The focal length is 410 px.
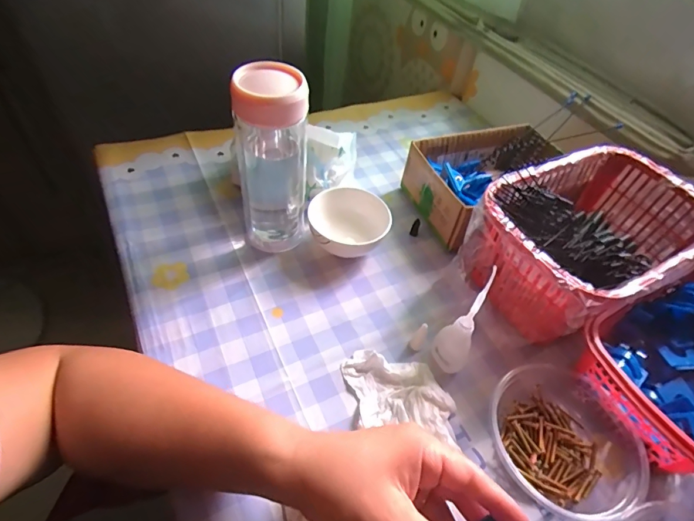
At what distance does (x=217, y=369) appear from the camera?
1.207 ft

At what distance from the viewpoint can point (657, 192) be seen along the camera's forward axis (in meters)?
0.45

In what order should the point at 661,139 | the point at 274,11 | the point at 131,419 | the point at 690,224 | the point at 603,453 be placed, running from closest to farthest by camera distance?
the point at 131,419
the point at 603,453
the point at 690,224
the point at 661,139
the point at 274,11

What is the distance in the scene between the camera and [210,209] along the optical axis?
1.647 feet

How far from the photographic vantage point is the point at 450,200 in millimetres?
455

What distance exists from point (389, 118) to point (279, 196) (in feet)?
0.99

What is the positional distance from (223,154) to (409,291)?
0.32 meters

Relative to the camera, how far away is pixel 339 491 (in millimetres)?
227

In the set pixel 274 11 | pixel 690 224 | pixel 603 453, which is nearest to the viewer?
pixel 603 453

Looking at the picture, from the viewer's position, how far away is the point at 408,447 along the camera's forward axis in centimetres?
24.7

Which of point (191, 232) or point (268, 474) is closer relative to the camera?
point (268, 474)

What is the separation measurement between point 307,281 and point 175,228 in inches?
6.50

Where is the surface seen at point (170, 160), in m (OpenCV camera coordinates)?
(-0.232, -0.132, 0.545)

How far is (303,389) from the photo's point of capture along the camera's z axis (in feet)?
1.20

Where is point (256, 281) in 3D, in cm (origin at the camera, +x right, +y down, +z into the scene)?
(-9.5, 2.2, 43.4)

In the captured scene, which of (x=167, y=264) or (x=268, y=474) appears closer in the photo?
(x=268, y=474)

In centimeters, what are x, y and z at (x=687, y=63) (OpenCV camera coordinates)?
(66.2, -38.3, 80.3)

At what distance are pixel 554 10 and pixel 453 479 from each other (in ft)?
2.52

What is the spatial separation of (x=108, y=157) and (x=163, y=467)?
43.4 cm

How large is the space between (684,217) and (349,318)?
36.6cm

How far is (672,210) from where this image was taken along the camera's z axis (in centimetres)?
44.0

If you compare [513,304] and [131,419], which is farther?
[513,304]

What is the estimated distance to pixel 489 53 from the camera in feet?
2.16
